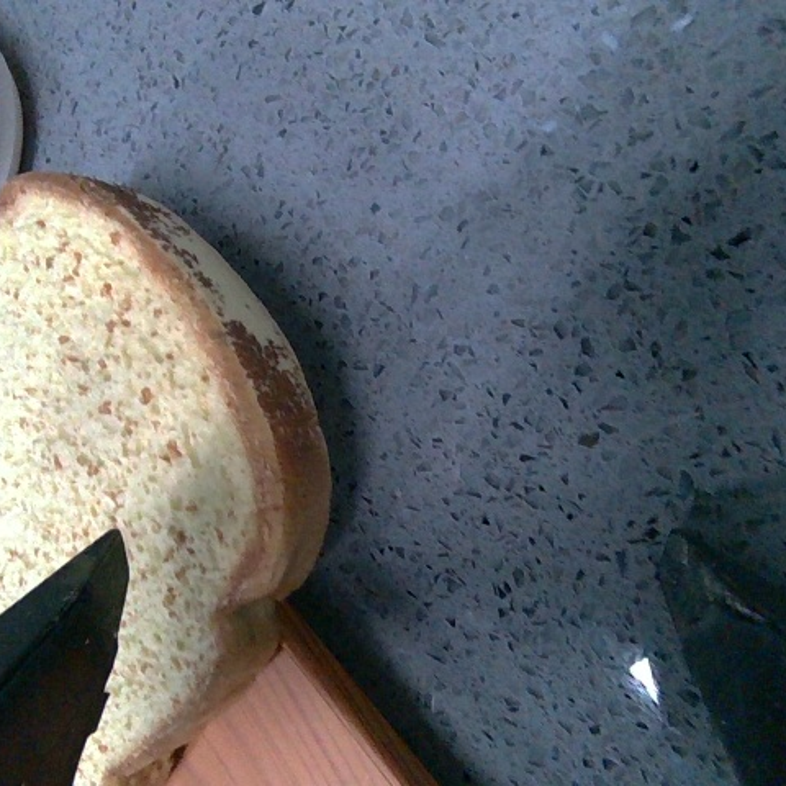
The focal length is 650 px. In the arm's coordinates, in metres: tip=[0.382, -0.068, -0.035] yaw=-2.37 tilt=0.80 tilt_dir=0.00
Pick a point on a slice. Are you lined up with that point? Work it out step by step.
Slice: pixel (121, 388)
Spot straight below the gripper: (451, 523)
Error right in the picture ≈ -0.046 m
Error up in the picture ≈ 0.024 m
Picture right, in the arm's axes = (cos(yaw), sin(yaw)) = (cos(-2.37), sin(-2.37)) = (-0.717, -0.697)
Picture up, in the arm's axes = (-sin(yaw), cos(yaw)) = (0.697, -0.717)
Move = error right × picture right + error up × picture up = -0.046 × (-0.717, -0.697) + 0.024 × (0.697, -0.717) = (0.050, 0.015) m
New position = tip + move = (0.382, -0.068) + (0.050, 0.015) = (0.432, -0.053) m
Length of the move = √(0.050² + 0.015²) = 0.052 m
Lined up (within 0.02 m)? 0.052 ≥ 0.02, so no
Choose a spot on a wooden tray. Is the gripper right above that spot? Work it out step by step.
Wooden tray: pixel (303, 727)
Spot straight below the gripper: (451, 523)
Error right in the picture ≈ -0.032 m
Error up in the picture ≈ -0.047 m
Picture right, in the arm's axes = (cos(yaw), sin(yaw)) = (cos(-2.37), sin(-2.37)) = (-0.717, -0.697)
Picture up, in the arm's axes = (-sin(yaw), cos(yaw)) = (0.697, -0.717)
Move = error right × picture right + error up × picture up = -0.032 × (-0.717, -0.697) + (-0.047) × (0.697, -0.717) = (-0.010, 0.056) m
New position = tip + move = (0.382, -0.068) + (-0.010, 0.056) = (0.372, -0.012) m
Length of the move = √((-0.010)² + 0.056²) = 0.057 m
Lined up (within 0.02 m)? 0.057 ≥ 0.02, so no
